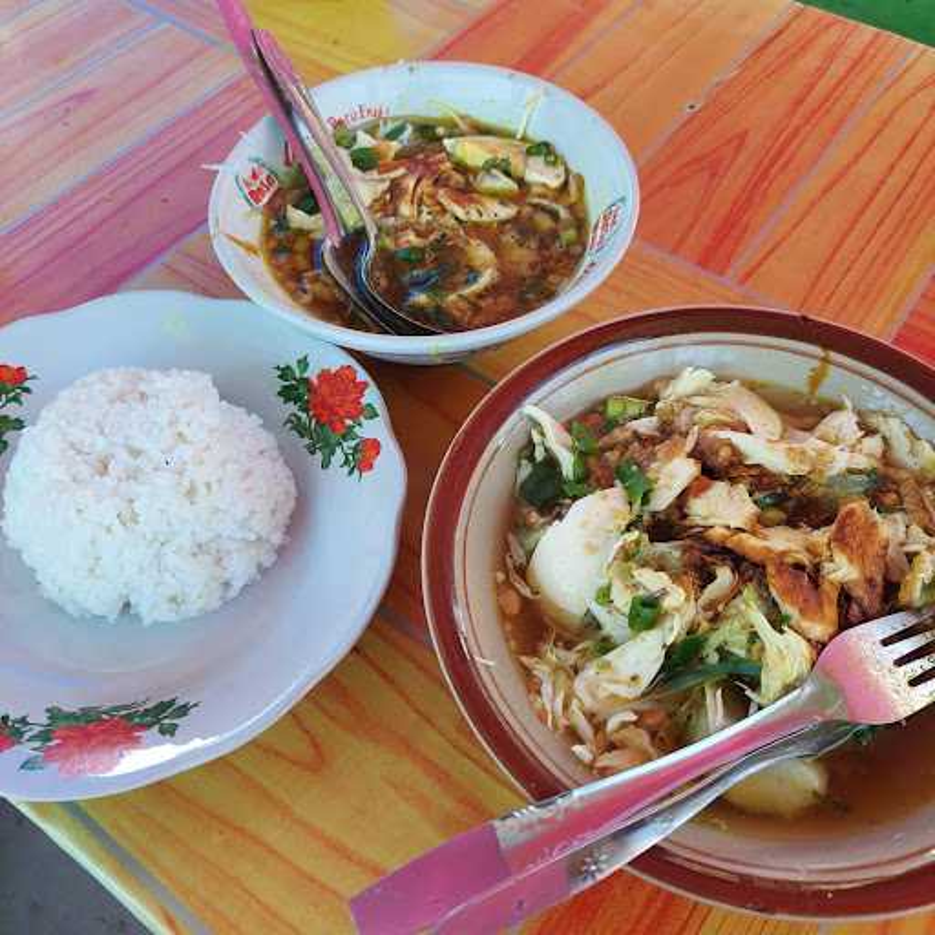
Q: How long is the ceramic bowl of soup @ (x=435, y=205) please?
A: close to 156 mm
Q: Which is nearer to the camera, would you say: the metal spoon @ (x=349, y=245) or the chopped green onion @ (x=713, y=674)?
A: The chopped green onion is in front.
